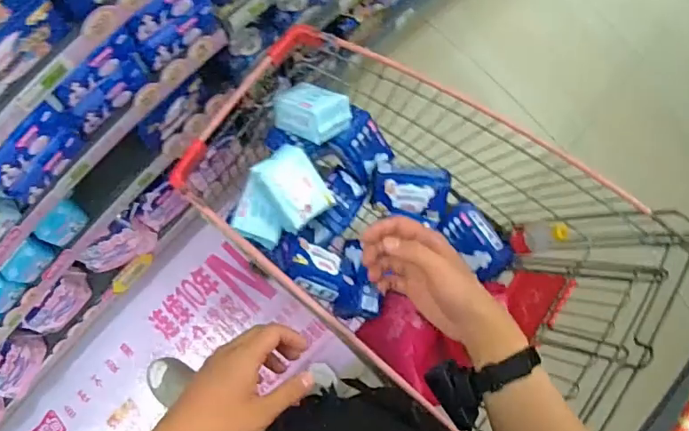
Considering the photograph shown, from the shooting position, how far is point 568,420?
423 mm

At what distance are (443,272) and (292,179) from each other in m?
0.427

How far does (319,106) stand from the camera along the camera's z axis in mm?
917

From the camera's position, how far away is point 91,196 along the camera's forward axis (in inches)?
38.72

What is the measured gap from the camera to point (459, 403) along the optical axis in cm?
49.8

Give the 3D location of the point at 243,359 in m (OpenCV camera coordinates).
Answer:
(-0.084, 0.121, 0.442)

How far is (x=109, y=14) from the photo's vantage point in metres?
0.622

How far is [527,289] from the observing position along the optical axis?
3.016 ft

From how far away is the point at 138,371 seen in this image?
4.483ft

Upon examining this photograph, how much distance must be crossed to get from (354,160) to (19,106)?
1.916ft

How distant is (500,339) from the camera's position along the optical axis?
1.590 ft

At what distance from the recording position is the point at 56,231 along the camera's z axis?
36.73 inches

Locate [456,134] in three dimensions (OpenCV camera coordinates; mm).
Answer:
(188, -138, 896)

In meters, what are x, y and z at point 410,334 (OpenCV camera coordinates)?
(0.117, 0.203, 0.929)

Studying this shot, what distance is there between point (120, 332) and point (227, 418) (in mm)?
1057
